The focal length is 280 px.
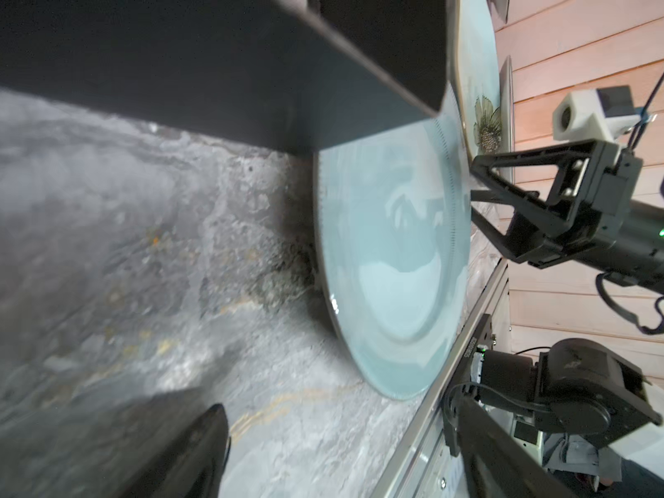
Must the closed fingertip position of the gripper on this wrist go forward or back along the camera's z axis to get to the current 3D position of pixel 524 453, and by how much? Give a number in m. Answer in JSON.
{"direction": "back", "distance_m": 0.027}

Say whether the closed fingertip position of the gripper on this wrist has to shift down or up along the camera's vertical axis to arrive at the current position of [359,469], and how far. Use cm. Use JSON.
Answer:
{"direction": "down", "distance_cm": 7.3}

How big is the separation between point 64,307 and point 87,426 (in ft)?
0.099

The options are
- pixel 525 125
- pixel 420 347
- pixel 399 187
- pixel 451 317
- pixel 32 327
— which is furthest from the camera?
pixel 525 125

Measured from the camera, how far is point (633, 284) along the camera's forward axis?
20.6cm

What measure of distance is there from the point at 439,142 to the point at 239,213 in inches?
7.36

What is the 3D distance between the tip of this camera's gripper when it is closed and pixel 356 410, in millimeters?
83

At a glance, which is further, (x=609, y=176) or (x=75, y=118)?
(x=609, y=176)

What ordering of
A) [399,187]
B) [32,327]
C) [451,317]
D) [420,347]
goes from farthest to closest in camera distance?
[451,317], [420,347], [399,187], [32,327]

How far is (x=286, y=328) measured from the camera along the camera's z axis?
4.92 inches

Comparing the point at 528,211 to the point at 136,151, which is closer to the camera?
the point at 136,151

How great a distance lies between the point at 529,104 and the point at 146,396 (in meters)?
0.655

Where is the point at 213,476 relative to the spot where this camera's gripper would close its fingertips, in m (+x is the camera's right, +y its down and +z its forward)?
(-0.038, 0.010, -0.010)

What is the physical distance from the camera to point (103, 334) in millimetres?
77

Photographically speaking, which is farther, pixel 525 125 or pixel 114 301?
pixel 525 125

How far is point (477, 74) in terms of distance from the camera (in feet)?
1.094

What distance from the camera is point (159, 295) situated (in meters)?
0.088

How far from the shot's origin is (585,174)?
0.193m

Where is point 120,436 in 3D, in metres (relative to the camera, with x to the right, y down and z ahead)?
(-0.059, 0.050, 0.080)

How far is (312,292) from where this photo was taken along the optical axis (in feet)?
0.451

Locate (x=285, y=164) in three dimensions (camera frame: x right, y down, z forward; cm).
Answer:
(-2.0, -3.5, 12.5)

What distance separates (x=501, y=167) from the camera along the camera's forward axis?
8.72 inches

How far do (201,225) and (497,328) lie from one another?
542mm

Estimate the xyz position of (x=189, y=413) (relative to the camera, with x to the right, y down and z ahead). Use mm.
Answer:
(-47, 52, 94)

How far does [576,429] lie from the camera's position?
0.255 metres

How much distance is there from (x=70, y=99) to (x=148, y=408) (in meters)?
0.080

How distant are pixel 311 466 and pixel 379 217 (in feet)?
0.417
